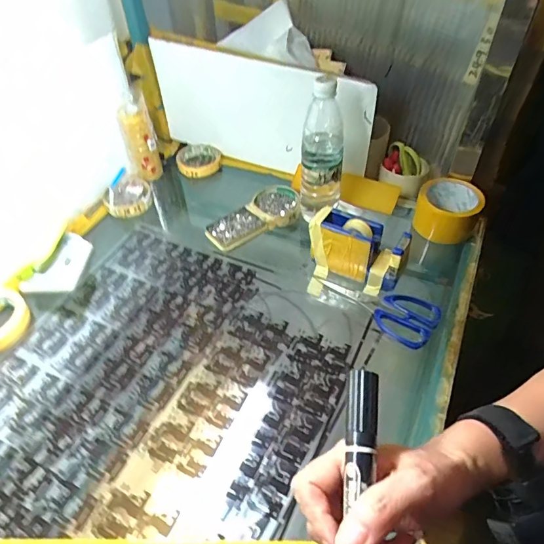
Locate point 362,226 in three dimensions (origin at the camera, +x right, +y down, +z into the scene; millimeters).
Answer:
(126, -64, 606)

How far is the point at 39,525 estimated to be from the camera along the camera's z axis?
434 mm

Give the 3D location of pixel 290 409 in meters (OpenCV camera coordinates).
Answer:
(0.022, 0.161, 0.508)

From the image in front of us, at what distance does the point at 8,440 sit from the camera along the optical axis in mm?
497

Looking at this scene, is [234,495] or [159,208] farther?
[159,208]

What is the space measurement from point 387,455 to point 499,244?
1.355 meters

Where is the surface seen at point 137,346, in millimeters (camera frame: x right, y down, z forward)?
(-179, 99, 578)

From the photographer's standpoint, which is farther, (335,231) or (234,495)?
(335,231)

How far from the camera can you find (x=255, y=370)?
1.793 feet

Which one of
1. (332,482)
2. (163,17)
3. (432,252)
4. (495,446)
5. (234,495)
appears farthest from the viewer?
(163,17)

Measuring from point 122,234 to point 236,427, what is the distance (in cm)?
49.4

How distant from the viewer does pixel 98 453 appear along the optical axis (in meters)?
0.481

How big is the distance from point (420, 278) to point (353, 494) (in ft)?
2.201

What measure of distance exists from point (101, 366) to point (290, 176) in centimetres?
48.3

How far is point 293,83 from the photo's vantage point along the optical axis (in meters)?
0.666

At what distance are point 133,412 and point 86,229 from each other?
0.402 metres

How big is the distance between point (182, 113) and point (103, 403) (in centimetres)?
58.9

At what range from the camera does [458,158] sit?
824 mm

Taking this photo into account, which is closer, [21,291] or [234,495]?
[234,495]

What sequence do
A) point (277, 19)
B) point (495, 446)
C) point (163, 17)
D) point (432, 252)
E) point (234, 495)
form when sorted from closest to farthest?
point (495, 446), point (234, 495), point (277, 19), point (432, 252), point (163, 17)

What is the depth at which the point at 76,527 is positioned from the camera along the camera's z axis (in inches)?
16.97

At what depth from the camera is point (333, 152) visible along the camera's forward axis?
67.4 cm

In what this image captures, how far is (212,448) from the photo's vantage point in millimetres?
481
